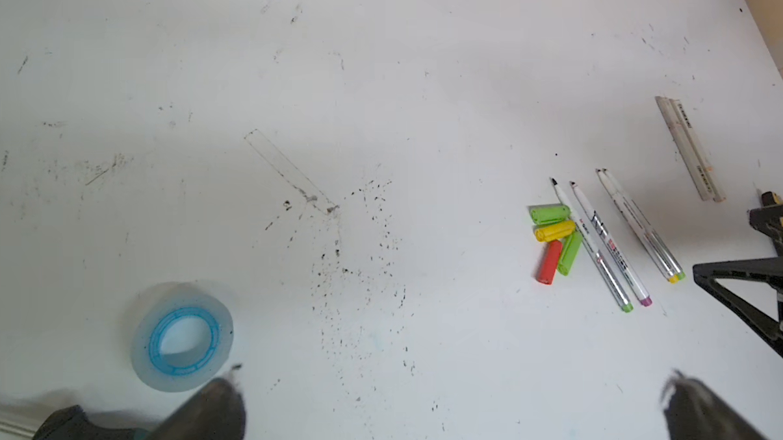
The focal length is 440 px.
[INFO] the tape roll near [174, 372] distance along gripper axis: 111 mm
[INFO] the white pen near [585, 204] lateral displacement from the gripper axis: Right: 135 mm
[INFO] gripper advance to level with the white pen near [585, 204]: 311 mm
